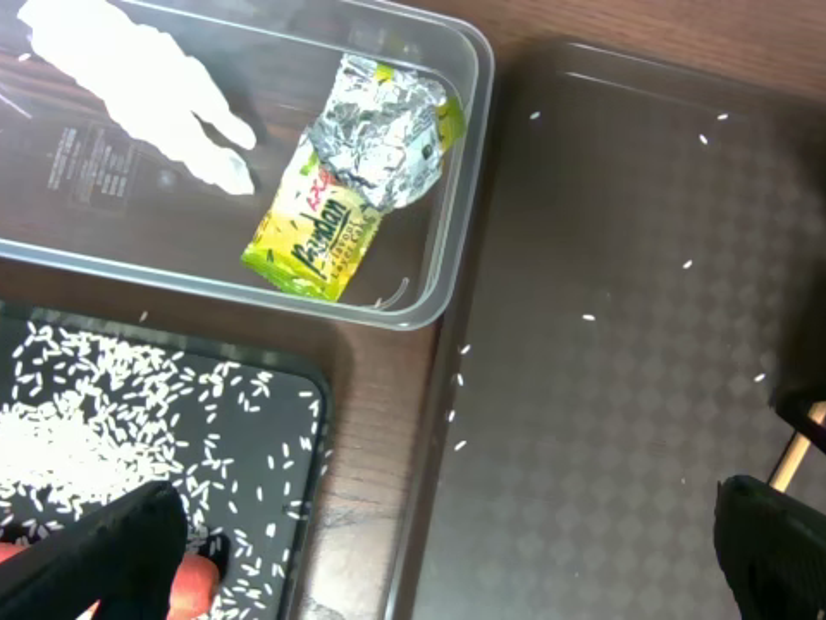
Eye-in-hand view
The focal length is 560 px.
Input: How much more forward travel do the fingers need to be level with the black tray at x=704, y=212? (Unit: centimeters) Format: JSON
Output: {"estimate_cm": 25.2}
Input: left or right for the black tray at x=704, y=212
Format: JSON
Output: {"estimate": "right"}
